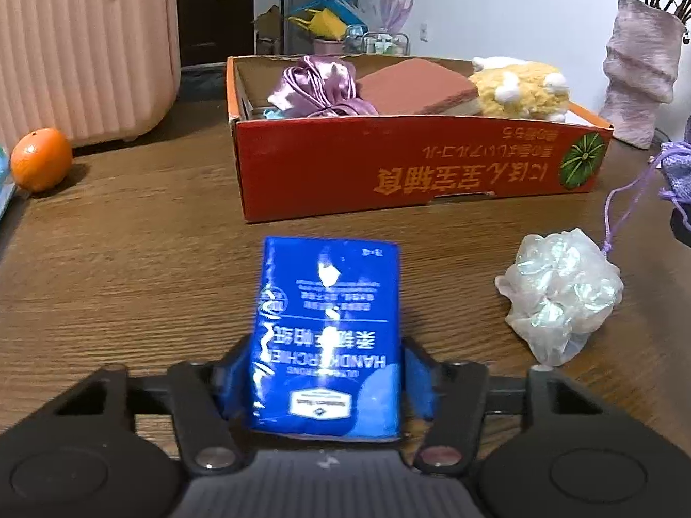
Measured across, the tissue pack near (x=324, y=363) comes to two inches.
Weighing the yellow plush toy against the tissue pack near (x=324, y=363) for camera distance, the nearer is the tissue pack.
